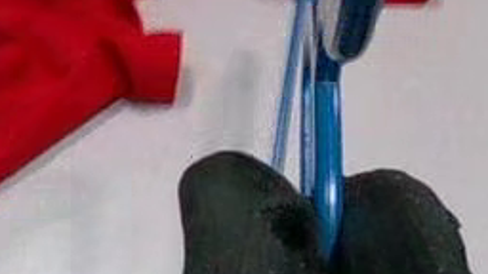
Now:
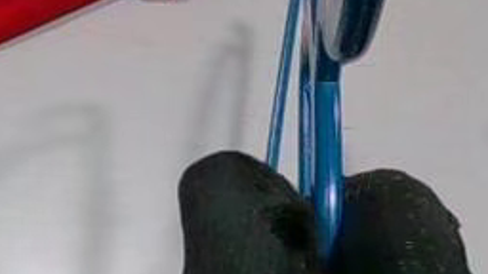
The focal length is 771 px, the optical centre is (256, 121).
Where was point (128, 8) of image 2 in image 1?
[126, 122]
